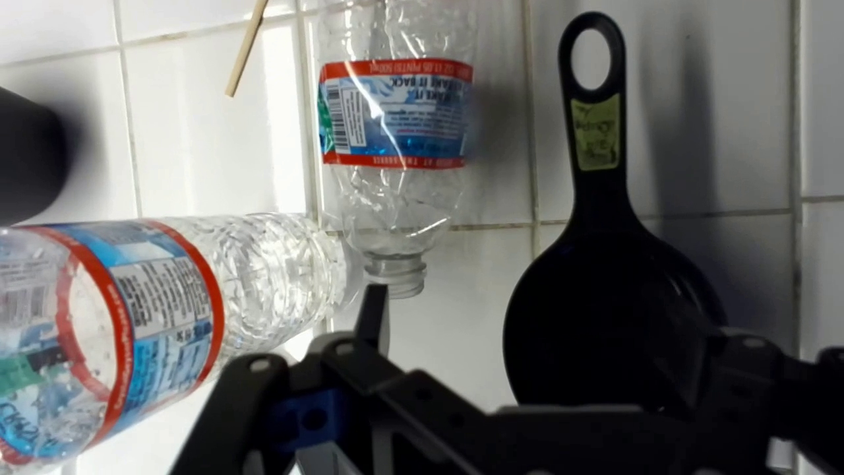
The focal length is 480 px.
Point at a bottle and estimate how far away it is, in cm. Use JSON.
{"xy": [397, 43], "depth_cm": 18.6}
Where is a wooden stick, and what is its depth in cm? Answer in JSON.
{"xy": [247, 43], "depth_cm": 25.8}
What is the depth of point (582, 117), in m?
0.181
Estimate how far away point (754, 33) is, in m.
0.197
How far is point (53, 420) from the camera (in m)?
0.115
